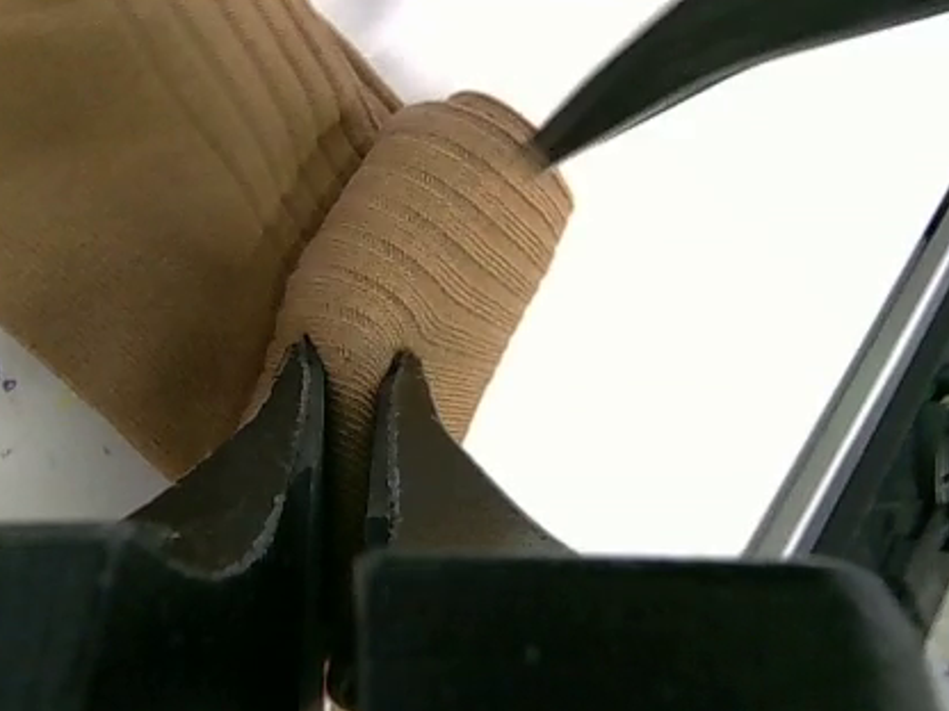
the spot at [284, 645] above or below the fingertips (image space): below
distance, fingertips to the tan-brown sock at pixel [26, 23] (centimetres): 7.4
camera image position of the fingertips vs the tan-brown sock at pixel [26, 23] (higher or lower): lower
